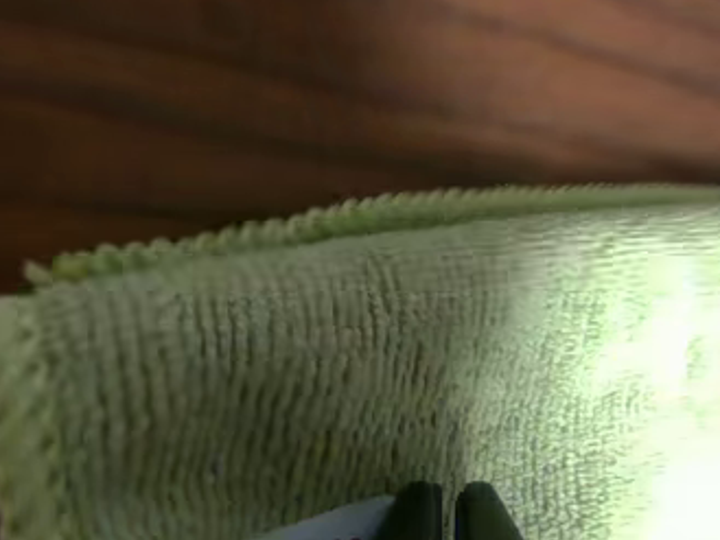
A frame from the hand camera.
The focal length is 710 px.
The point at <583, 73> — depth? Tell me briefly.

The depth is 128 mm.

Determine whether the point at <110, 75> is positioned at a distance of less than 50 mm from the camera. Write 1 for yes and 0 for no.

0

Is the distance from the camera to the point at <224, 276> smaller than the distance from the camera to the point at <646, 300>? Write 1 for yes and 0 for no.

1

